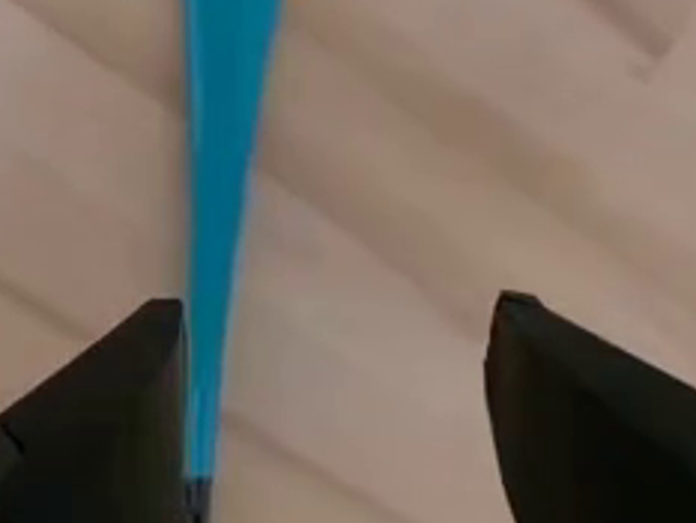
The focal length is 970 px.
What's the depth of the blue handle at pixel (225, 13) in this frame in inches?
6 in.
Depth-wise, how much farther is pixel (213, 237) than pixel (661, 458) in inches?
3 in.
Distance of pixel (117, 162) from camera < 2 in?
No.
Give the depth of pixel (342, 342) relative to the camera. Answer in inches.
6 in.
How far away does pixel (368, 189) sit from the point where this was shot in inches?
6 in.
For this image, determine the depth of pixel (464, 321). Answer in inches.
6 in.
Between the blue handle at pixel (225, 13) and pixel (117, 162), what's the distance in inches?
1 in.
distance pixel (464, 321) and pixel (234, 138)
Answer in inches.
2 in.
